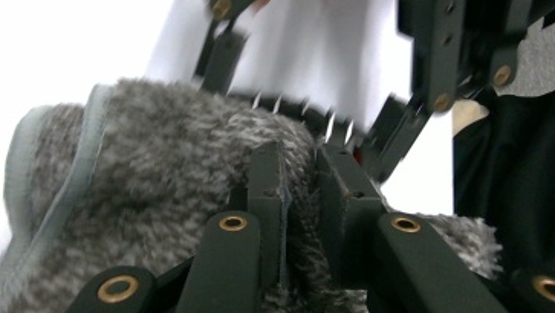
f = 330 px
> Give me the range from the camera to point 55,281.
around 3.8 inches
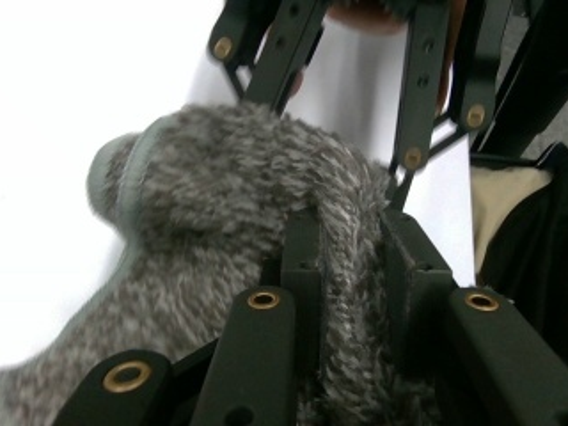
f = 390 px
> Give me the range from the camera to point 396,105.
around 8.5 inches
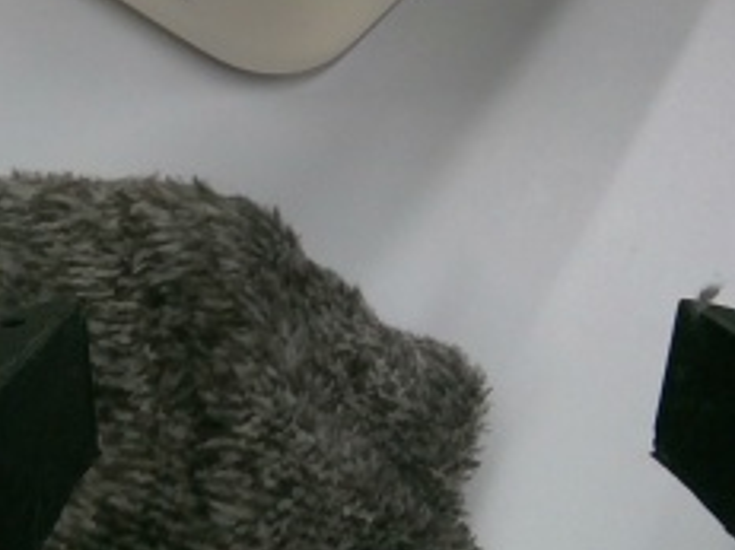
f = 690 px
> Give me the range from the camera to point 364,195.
around 8.2 inches
